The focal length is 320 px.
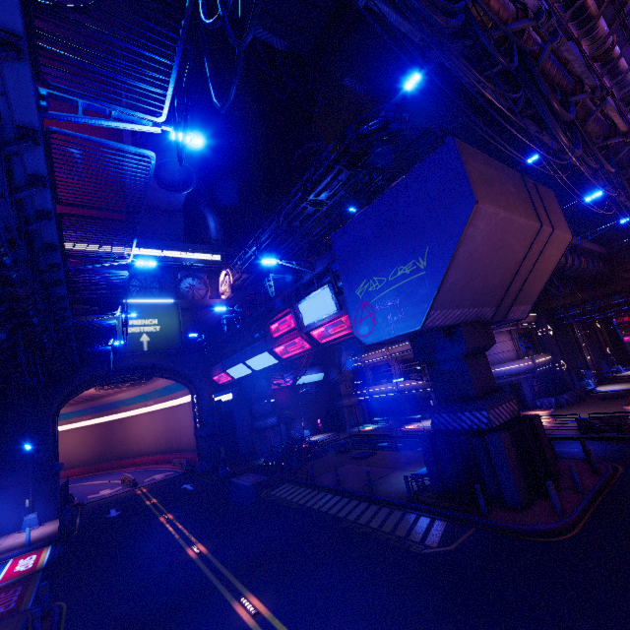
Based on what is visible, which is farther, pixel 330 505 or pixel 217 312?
pixel 217 312

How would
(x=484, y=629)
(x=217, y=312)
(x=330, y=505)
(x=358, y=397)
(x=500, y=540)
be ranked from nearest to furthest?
(x=484, y=629) → (x=500, y=540) → (x=330, y=505) → (x=217, y=312) → (x=358, y=397)

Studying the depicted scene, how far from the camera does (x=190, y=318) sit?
3631cm

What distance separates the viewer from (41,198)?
27.4ft

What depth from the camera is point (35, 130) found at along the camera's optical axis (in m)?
6.50

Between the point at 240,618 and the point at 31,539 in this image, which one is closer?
the point at 240,618

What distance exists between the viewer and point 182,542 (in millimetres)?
15789

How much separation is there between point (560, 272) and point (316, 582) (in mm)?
25095

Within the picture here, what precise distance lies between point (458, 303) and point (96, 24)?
234ft

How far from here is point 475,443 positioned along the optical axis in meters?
13.3

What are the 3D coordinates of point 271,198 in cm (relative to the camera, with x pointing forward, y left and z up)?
(6103, 849, 2260)

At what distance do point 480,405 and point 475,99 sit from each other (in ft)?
52.3

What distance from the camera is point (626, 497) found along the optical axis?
11.6 meters

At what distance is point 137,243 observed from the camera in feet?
127

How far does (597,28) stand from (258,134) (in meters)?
62.2

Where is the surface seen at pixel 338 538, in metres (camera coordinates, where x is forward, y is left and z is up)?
(12.93, -0.95, -9.19)

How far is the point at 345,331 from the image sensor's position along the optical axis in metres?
17.8

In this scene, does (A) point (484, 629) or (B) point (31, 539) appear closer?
(A) point (484, 629)

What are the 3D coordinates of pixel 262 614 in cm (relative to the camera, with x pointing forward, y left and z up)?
(930, 156, -885)

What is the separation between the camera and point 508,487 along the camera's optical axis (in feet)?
40.0

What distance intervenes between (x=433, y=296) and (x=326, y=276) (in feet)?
25.0

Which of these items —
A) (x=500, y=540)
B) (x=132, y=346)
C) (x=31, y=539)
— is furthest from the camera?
(x=132, y=346)

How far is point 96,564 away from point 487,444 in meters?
19.1
